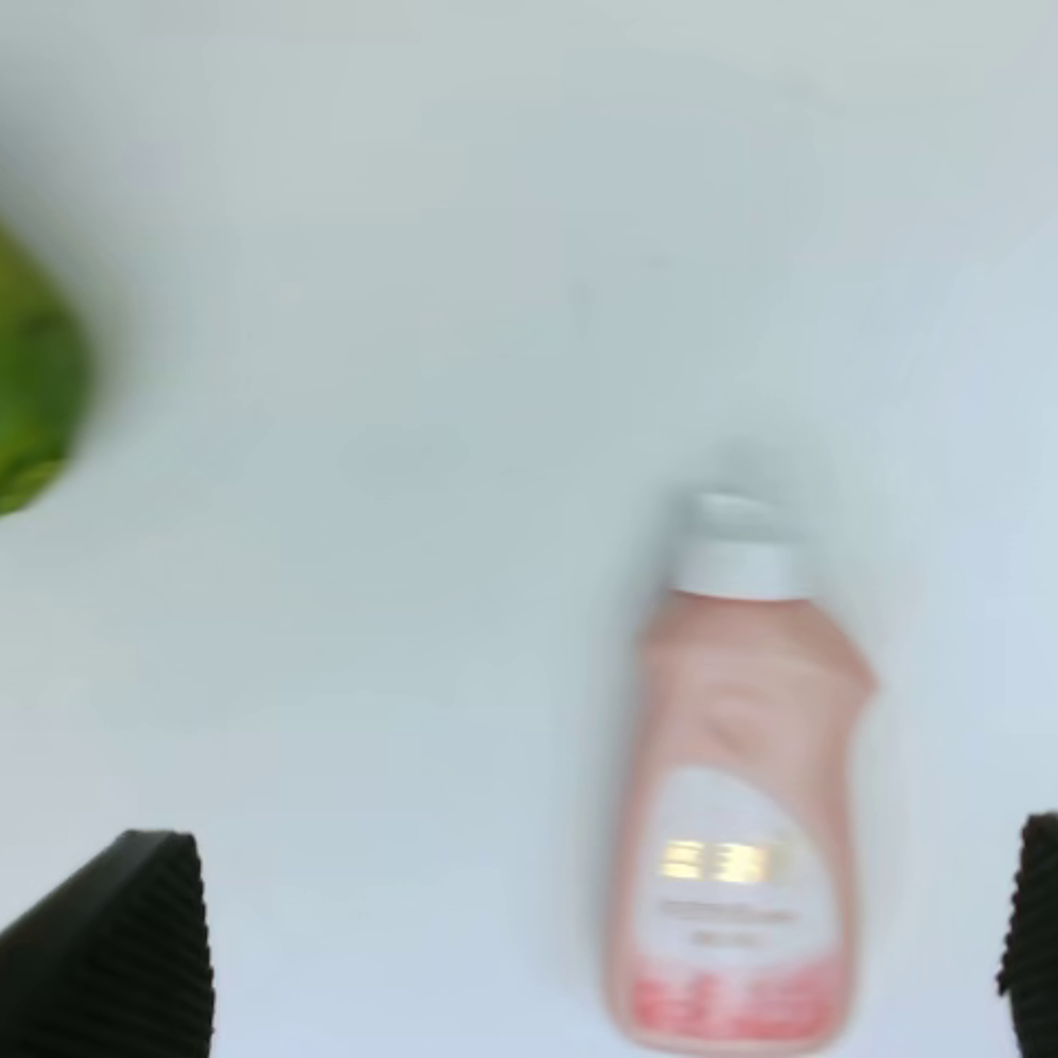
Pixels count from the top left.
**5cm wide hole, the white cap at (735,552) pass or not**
Yep

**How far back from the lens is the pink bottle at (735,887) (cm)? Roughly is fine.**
27cm

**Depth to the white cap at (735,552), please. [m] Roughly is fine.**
0.28m

